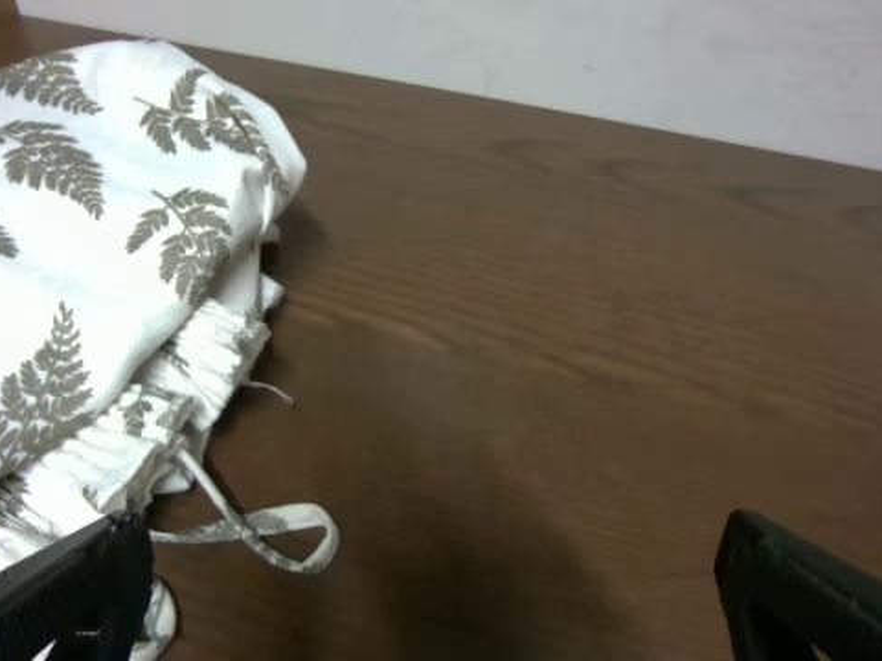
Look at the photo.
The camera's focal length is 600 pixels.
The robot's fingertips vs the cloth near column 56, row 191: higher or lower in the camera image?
lower
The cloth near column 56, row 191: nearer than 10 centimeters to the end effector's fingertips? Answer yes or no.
no
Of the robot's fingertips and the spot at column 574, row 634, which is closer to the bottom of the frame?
the spot at column 574, row 634
